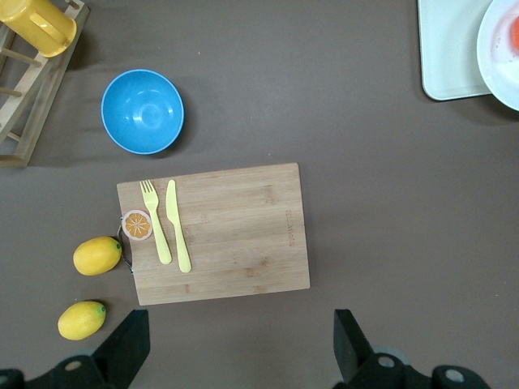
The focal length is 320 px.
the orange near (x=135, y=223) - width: 5 cm.
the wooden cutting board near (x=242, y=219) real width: 32 cm.
